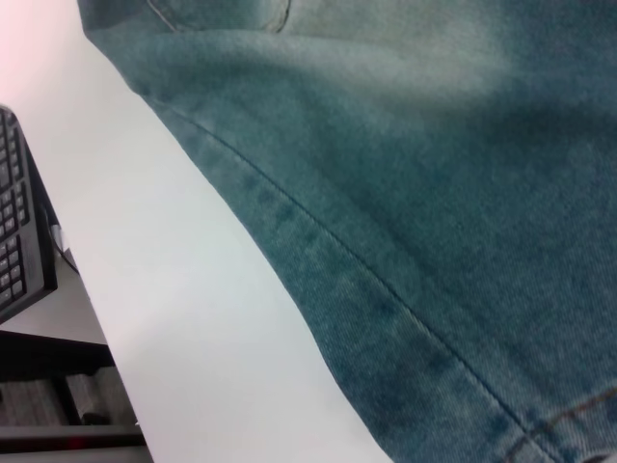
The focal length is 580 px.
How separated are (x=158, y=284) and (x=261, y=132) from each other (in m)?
0.094

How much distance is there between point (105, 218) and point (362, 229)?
165 millimetres

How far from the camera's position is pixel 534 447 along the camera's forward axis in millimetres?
193

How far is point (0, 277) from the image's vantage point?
2.483ft

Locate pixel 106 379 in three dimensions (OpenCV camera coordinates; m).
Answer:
(-0.633, 0.445, 1.788)

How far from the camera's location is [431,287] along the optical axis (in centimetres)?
22.4

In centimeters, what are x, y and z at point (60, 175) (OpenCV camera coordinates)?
(-15.8, -3.6, 36.4)

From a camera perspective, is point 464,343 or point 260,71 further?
point 260,71

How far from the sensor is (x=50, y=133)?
1.248 feet

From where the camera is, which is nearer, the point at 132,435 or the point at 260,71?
the point at 260,71

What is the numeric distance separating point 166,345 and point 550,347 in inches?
6.97

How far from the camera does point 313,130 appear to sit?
270mm

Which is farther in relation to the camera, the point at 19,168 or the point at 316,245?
the point at 19,168

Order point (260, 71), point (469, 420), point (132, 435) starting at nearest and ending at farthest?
point (469, 420), point (260, 71), point (132, 435)

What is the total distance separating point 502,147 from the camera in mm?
227

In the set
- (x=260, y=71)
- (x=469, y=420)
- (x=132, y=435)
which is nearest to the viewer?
(x=469, y=420)

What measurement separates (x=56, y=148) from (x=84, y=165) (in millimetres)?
33

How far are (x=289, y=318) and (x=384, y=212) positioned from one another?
0.063 meters

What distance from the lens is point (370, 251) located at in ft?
0.785

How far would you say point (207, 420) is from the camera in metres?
0.264

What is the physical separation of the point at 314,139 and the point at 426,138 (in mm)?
54

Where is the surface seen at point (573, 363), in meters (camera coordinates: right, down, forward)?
(0.085, 0.043, 0.195)

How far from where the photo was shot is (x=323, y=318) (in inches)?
9.35
